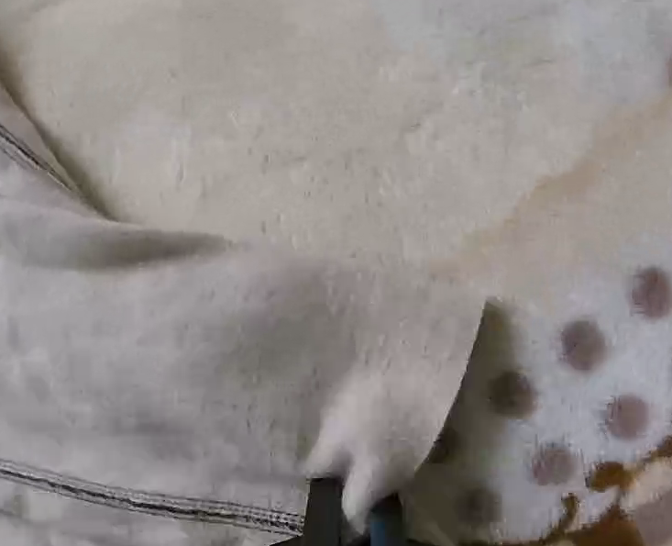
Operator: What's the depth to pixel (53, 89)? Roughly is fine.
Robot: approximately 157 millimeters
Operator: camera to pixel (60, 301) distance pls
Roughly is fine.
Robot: approximately 132 millimeters
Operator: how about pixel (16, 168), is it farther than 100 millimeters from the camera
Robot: yep
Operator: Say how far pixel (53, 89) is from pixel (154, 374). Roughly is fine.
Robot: approximately 99 millimeters
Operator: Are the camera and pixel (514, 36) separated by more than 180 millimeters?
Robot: nope
